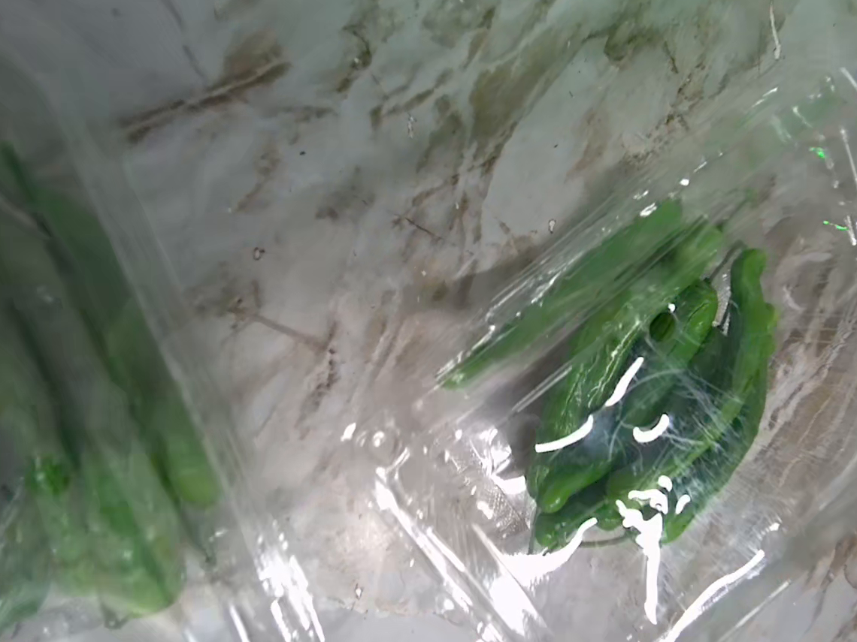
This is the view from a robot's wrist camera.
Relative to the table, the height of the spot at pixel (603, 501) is 2 centimeters.
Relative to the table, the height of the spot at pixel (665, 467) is 2 centimeters.
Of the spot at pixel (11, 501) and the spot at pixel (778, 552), the spot at pixel (11, 501) is higher.
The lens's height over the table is 18 centimeters.
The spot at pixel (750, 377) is 2 centimeters above the table.
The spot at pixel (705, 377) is 2 centimeters above the table.
